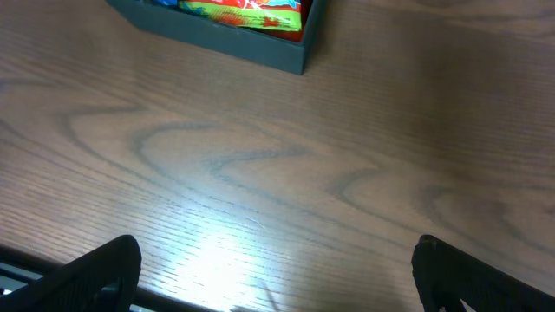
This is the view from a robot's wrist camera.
The left/right displacement of the gummy bag near (266, 14) relative to the tool tip is 0.3 in to the left.
Aiming the end effector at the gummy bag near (266, 14) requires, in the camera image, a move up.
